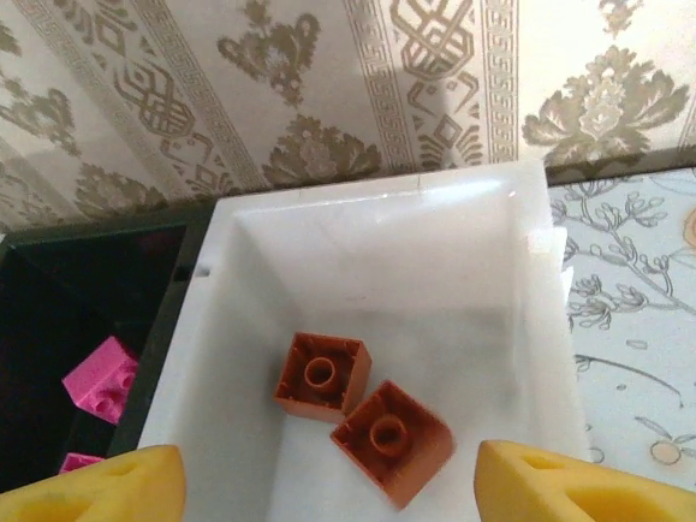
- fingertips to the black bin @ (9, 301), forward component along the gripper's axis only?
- 12.6 centimetres
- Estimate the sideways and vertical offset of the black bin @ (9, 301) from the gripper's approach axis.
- 14.8 centimetres left; 2.6 centimetres down
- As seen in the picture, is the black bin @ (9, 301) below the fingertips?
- no
